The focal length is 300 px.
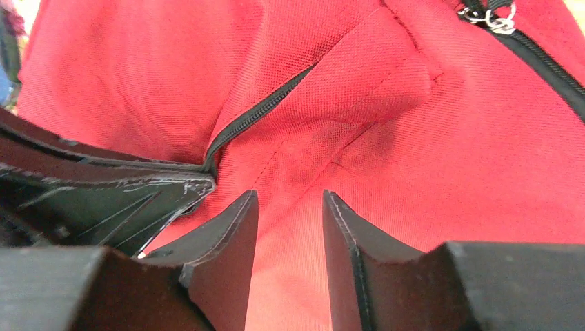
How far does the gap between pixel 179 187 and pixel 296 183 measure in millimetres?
67

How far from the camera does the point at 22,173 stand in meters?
0.103

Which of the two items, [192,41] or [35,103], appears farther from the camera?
[35,103]

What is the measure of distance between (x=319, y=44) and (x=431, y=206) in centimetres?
10.2

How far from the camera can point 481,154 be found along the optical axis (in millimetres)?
139

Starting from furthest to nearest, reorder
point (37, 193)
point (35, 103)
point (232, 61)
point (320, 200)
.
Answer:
point (35, 103) → point (320, 200) → point (232, 61) → point (37, 193)

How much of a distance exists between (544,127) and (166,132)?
7.58 inches

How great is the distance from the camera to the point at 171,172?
164 mm

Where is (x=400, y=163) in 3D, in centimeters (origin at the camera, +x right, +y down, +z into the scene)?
(5.7, 0.0, 15.2)

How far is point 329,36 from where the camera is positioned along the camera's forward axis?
5.17 inches

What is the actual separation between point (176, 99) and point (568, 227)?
21.4 centimetres

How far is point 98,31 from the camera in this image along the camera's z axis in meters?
0.181

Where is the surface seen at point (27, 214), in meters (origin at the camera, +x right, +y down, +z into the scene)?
(-0.099, 0.019, 0.111)

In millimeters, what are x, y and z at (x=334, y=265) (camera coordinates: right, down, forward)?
(18, 40, 115)

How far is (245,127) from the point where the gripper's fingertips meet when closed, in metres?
0.040

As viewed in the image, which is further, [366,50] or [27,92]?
[27,92]

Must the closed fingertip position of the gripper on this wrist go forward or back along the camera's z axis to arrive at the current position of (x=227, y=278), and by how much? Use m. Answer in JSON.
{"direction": "back", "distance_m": 0.058}

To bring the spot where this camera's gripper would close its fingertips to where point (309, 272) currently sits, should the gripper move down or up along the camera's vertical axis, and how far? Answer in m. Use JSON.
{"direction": "down", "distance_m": 0.055}

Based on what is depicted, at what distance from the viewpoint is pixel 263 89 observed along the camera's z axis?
14.3 centimetres

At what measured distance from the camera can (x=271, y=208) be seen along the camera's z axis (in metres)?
0.184

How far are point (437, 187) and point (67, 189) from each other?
6.67 inches

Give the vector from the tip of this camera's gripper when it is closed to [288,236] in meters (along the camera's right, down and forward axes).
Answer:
(0.005, 0.029, 0.044)

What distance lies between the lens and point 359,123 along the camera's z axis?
0.475 feet

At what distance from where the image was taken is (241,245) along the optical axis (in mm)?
111

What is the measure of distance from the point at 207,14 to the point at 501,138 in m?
0.157

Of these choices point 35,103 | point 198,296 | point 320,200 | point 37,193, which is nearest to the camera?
point 198,296

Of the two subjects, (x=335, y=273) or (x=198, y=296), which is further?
(x=335, y=273)
